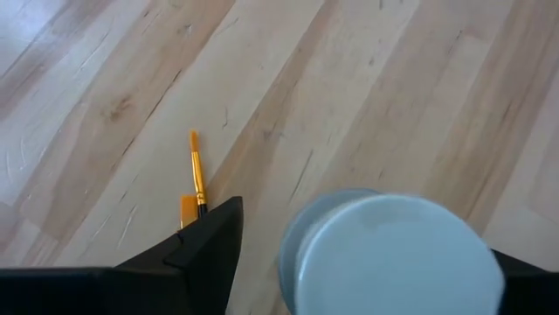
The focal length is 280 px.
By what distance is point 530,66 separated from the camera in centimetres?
14.4

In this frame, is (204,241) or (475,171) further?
(475,171)

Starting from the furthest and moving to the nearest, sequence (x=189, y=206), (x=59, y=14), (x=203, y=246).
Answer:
1. (x=59, y=14)
2. (x=189, y=206)
3. (x=203, y=246)

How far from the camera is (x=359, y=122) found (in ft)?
0.46

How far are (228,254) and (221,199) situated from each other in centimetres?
5.1

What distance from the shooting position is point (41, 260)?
0.438 ft

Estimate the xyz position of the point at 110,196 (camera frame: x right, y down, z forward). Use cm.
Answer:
(-8.4, 1.8, 13.8)

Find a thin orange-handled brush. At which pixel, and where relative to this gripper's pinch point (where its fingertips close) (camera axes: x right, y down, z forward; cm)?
[196,178], offset (-5.2, -1.0, 2.7)

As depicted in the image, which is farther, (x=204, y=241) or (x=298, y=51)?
(x=298, y=51)

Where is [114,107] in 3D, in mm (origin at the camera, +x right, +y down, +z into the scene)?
(-87, -28, 146)

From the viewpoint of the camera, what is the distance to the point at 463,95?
142mm

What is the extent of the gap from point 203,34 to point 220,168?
7.4 cm

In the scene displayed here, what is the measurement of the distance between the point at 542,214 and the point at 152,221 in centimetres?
18.4

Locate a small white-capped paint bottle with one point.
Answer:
(389, 254)

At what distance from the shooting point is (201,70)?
0.15m

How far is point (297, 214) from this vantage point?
0.438 ft

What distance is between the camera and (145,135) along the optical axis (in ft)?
0.47

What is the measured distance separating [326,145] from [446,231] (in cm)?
9.0

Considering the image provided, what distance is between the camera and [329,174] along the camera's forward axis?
0.14m
